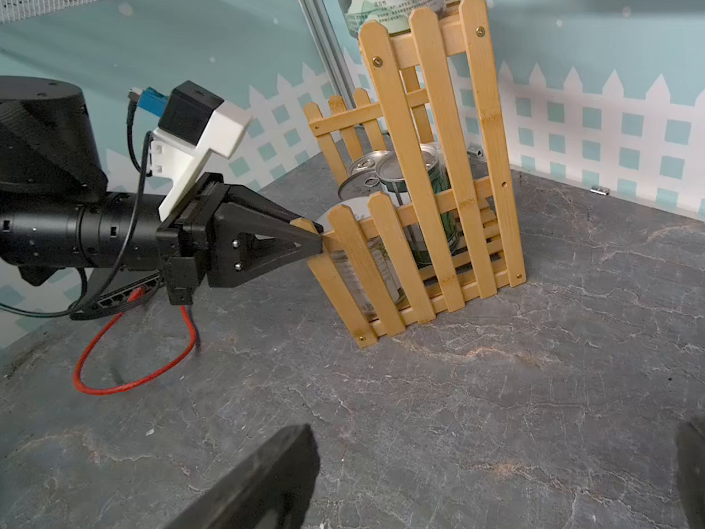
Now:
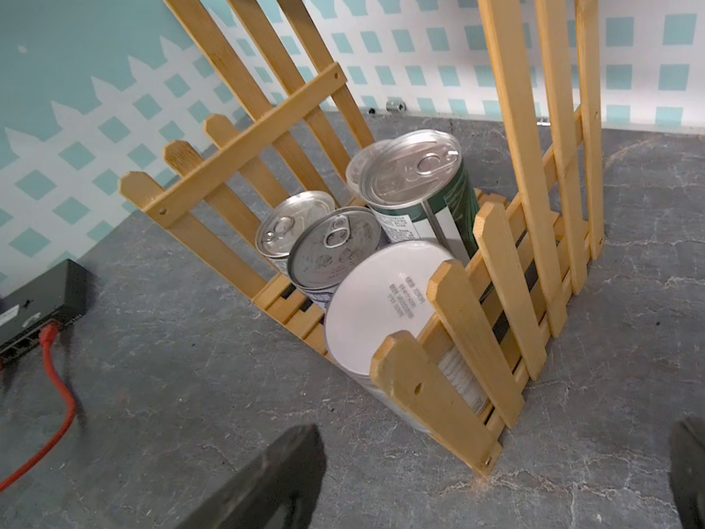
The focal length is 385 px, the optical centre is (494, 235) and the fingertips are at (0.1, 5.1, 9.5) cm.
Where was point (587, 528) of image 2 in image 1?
[583, 523]
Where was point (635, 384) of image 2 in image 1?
[642, 422]
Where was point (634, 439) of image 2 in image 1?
[633, 465]
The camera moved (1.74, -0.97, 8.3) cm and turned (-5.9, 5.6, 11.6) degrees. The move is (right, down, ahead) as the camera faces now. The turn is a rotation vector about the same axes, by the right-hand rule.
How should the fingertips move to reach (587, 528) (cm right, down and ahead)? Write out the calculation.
Same point in image 1: (583, 523)
Lens distortion: small
Without the rotation = (583, 523) rotated by (5.9, -5.6, -11.6) degrees = (587, 442)
Shift in y = 442 − 528 = -86 px
Pixels from centre = 442 − 235 = 207 px
Depth = (focal length × move down − pixels from centre × move ahead) / shift = (385 × (-0.97) − 207 × 8.3) / (-86) = (-373.45 − 1718.1) / (-86) = -2091.55 / (-86) = 24.3 cm
Right of the camera ≈ 5.9 cm
Down from the camera ≈ 17.3 cm
Offset = (right, down, depth) − fingertips = (5.9, 17.3, 24.3) − (0.1, 5.1, 9.5) = (5.8, 12.2, 14.8) cm
Between the fingers? no
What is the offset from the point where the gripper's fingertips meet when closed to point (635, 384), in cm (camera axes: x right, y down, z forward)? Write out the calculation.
Same point in image 1: (642, 422)
Lens distortion: small, but non-square pixels can throw off triangulation
Depth by eye ≈ 28.5 cm
Right of the camera ≈ 10.4 cm
Down from the camera ≈ 10.3 cm
Offset = (right, down, depth) − fingertips = (10.4, 10.3, 28.5) − (0.1, 5.1, 9.5) = (10.3, 5.2, 19.0) cm
Between the fingers? no
